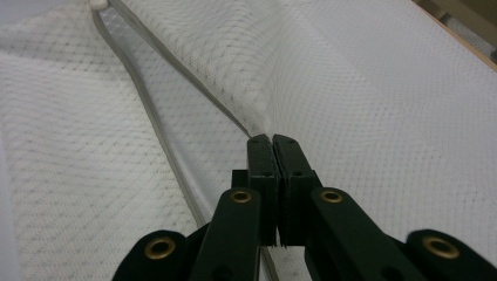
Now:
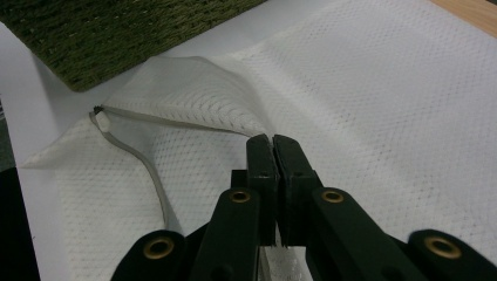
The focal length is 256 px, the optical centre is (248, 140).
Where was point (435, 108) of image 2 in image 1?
[433, 95]
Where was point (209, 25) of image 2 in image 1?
out of view
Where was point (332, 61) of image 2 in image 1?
[345, 35]
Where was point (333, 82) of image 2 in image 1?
[347, 53]
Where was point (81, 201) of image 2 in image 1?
[37, 108]
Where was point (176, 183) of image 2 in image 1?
[180, 109]
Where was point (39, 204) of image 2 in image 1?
out of view
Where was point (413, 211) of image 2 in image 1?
[425, 176]
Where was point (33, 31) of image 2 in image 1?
out of view
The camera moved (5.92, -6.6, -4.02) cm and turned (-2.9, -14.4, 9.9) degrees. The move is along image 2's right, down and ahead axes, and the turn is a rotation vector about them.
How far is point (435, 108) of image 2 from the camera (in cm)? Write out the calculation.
In image 1: (433, 95)
Lens distortion: small
Without the rotation = (433, 95) rotated by (2.9, 14.4, -9.9) degrees = (544, 21)
Parallax in x = 544 − 435 = 109 px
Pixels from centre = 544 − 248 = 296 px
Depth = (focal length × move right − pixels from centre × move ahead) ÷ parallax = (256 × 5.92 − 296 × (-4.02)) ÷ 109 = (1515.52 − (-1189.92)) ÷ 109 = 2705.44 ÷ 109 = 24.8 cm
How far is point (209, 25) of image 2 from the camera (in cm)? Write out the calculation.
In image 1: out of view, so can't triangulate
Depth ≈ 32.7 cm
